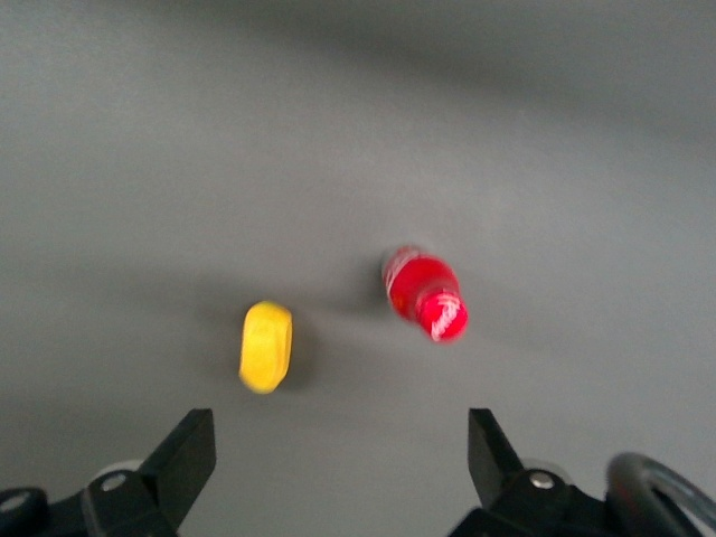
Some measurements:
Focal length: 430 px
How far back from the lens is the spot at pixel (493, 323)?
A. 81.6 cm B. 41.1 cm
B. 41.1 cm
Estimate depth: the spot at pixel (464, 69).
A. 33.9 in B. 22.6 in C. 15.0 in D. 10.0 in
C. 15.0 in
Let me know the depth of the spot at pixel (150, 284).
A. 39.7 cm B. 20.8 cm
A. 39.7 cm
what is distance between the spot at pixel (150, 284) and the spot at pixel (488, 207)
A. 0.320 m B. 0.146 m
A. 0.320 m
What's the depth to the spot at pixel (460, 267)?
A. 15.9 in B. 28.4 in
A. 15.9 in
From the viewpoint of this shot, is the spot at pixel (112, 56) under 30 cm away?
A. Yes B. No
B. No
